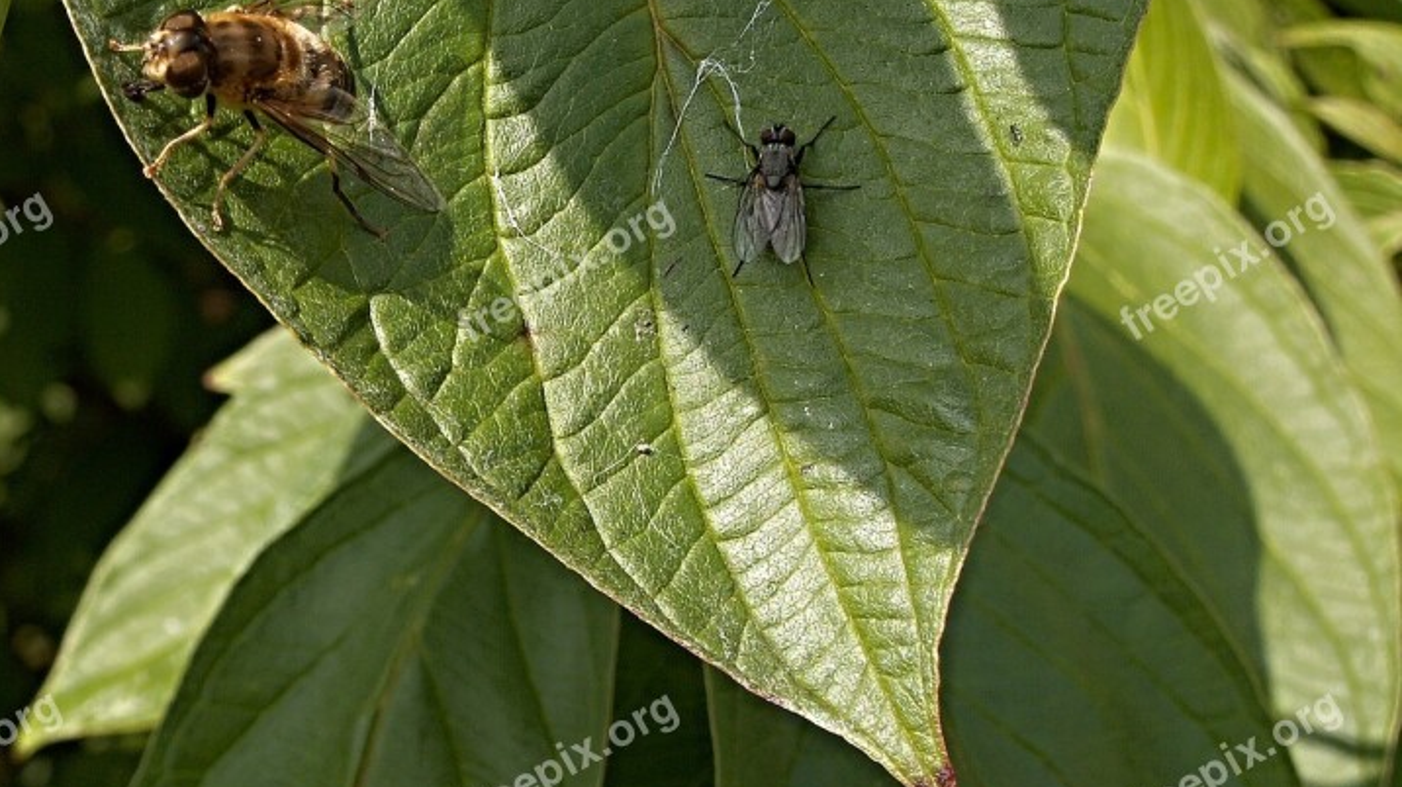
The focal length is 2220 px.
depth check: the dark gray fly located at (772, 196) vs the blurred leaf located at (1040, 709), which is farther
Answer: blurred leaf
